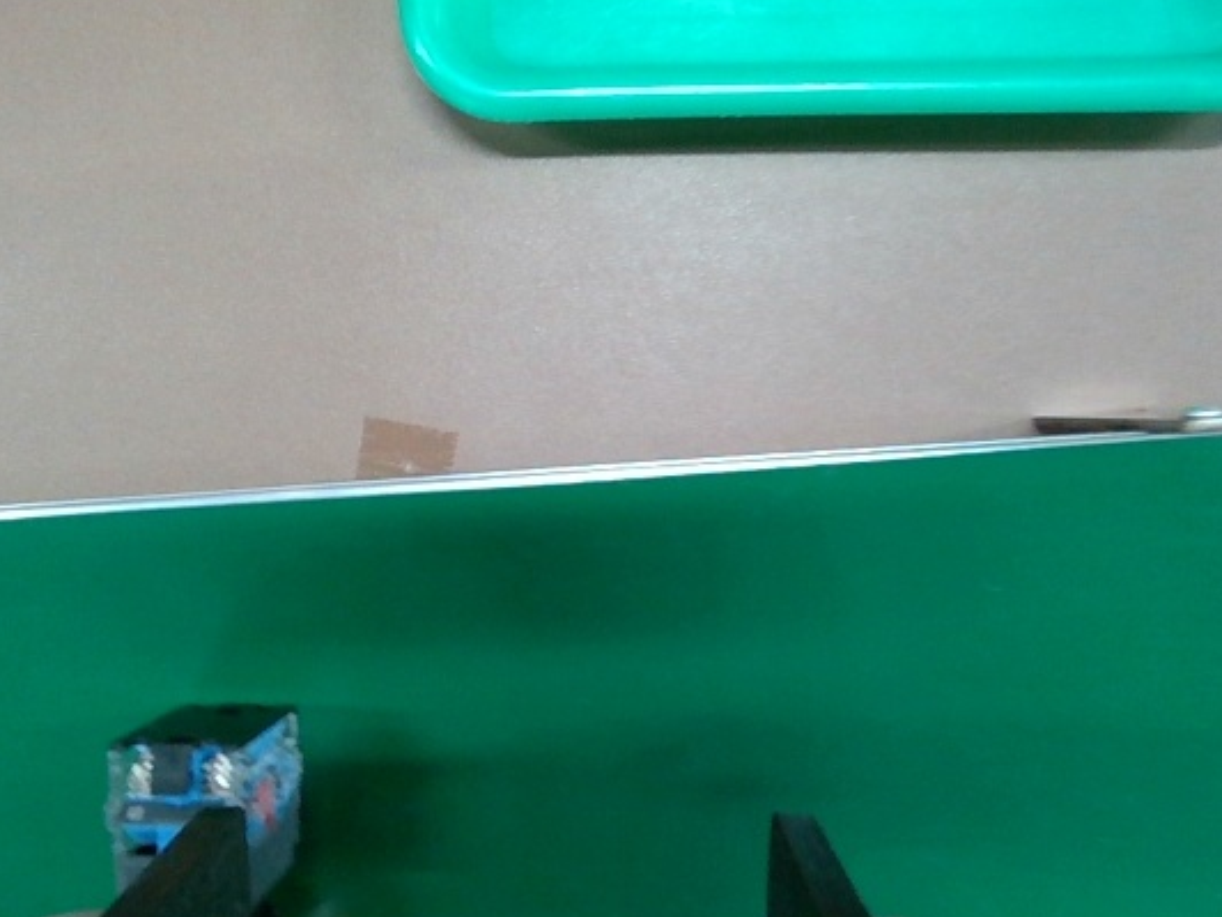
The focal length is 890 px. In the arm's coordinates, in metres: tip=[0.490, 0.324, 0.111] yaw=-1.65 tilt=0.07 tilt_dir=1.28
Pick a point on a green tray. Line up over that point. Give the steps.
Green tray: at (520, 37)
Spot straight below the gripper: (543, 740)
Error right in the image: about -0.009 m
Error up in the image: about 0.187 m
Image right, in the arm's axes = (cos(yaw), sin(yaw)) = (cos(-1.65), sin(-1.65)) = (-0.079, -0.997)
Image up, in the arm's axes = (-sin(yaw), cos(yaw)) = (0.997, -0.079)
Move = error right * image right + error up * image up = -0.009 * (-0.079, -0.997) + 0.187 * (0.997, -0.079) = (0.187, -0.006) m
Goal = tip + move = (0.490, 0.324) + (0.187, -0.006) = (0.677, 0.318) m
Distance to move = sqrt(0.187^2 + (-0.006)^2) = 0.187 m
Lined up already (within 0.02 m)? 0.187 >= 0.02, so no
